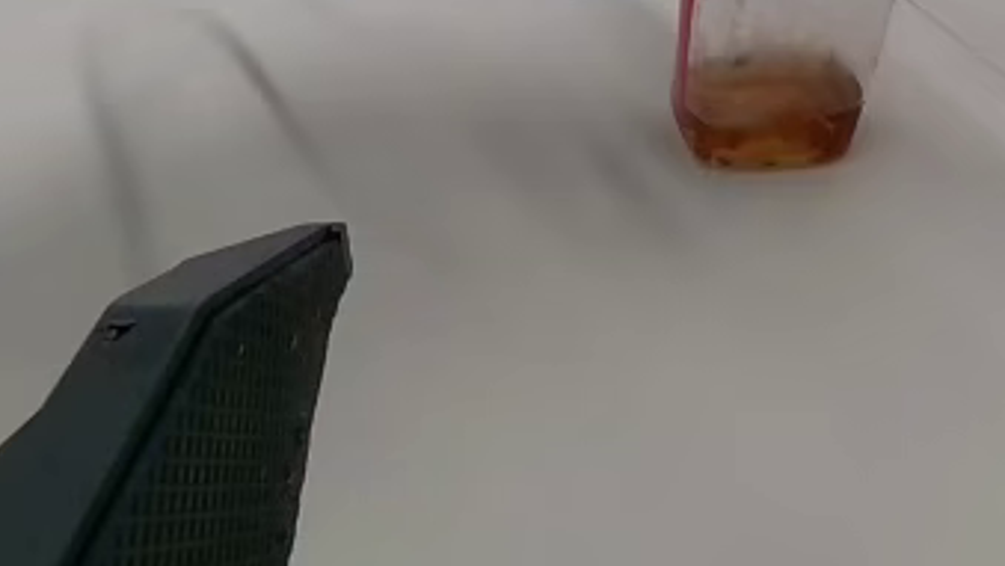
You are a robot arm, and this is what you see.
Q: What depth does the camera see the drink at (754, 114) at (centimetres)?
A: 36.1 centimetres
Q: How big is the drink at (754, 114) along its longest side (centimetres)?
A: 6.0 centimetres
